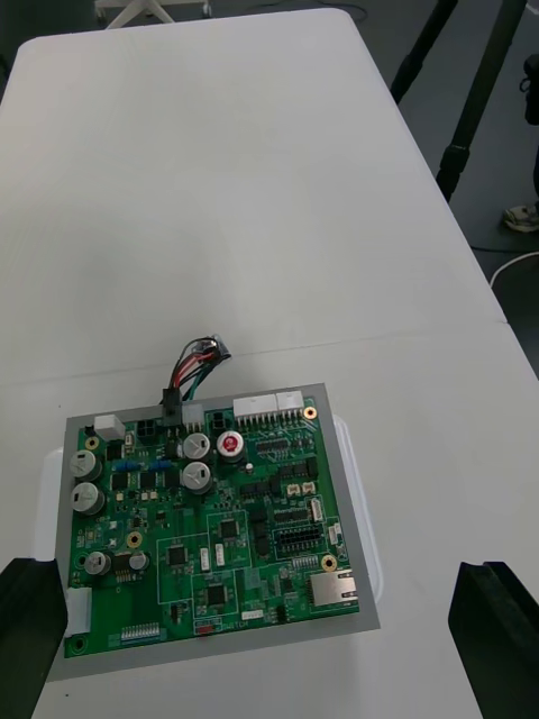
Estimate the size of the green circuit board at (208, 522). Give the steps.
True size ≈ 17.2 cm
Edge pixels: (70, 544), (336, 503)
Size in pixels = sqrt((336 - 70)^2 + (544 - 503)^2) = 269 px
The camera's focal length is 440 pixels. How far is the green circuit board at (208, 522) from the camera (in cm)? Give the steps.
Distance = focal length * true size / size in pixels = 440 * 17.2 / 269 = 28.1 cm
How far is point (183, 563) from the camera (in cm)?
27.3
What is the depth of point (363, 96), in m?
0.80
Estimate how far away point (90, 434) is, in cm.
31.5
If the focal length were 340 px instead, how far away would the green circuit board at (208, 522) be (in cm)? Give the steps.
Distance = focal length * true size / size in pixels = 340 * 17.2 / 269 = 21.7 cm
